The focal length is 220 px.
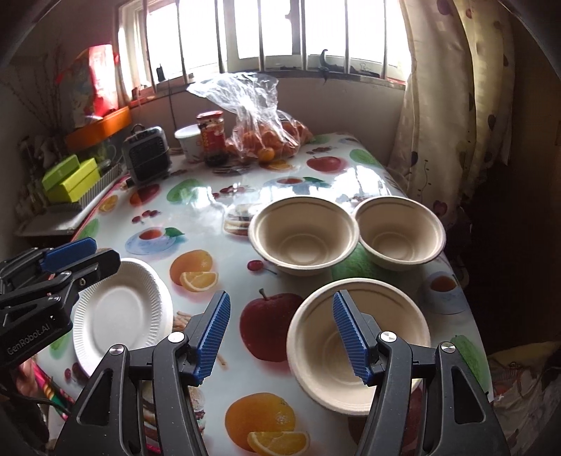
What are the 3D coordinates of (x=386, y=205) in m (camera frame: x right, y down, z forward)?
(0.158, -0.049, 0.290)

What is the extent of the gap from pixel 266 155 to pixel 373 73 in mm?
537

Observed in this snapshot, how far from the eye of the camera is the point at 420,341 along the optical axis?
0.151 m

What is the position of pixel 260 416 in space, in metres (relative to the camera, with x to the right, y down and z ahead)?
(-0.018, 0.164, 0.148)

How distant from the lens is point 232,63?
0.573 m

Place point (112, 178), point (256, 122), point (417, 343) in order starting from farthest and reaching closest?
point (112, 178)
point (256, 122)
point (417, 343)

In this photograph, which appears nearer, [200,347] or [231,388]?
[200,347]

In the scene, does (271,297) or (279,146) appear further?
(279,146)

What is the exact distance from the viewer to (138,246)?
313 mm

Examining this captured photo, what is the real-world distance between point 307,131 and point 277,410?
603 mm

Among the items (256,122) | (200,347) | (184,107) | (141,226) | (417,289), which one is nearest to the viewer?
(200,347)

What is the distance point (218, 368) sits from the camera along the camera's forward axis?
18.5 centimetres

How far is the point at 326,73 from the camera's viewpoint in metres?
0.540

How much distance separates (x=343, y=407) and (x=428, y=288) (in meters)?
0.191

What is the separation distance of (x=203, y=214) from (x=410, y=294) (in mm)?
345

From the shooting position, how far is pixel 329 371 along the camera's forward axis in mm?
175

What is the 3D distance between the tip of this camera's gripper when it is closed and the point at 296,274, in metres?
0.112

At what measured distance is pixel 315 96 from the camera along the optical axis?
0.592 meters

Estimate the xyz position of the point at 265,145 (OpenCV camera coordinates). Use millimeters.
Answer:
(-33, -220, 478)

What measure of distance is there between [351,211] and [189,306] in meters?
0.286

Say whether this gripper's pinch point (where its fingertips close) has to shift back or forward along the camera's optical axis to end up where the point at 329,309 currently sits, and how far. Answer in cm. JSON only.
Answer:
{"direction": "forward", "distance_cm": 7.1}

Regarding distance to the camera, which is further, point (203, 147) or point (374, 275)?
point (203, 147)

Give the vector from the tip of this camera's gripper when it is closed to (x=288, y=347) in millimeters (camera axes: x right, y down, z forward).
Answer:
(6, 51, 30)

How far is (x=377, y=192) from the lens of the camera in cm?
37.6

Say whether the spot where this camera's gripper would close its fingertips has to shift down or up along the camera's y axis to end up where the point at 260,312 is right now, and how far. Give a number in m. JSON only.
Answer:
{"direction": "down", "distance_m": 0.046}

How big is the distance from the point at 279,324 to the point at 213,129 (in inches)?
17.18

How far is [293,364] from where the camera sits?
14.7 centimetres
